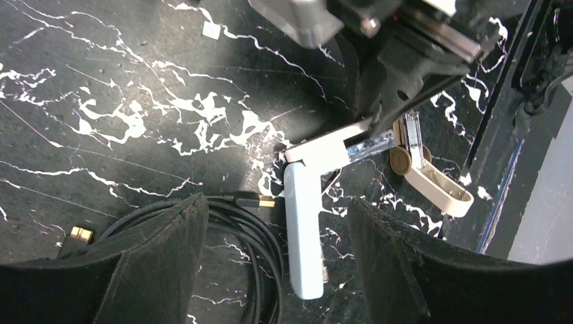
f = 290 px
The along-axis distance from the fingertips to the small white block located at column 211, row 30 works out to 12.9 centimetres.
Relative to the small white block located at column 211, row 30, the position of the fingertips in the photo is lower.
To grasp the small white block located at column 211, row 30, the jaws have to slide left.
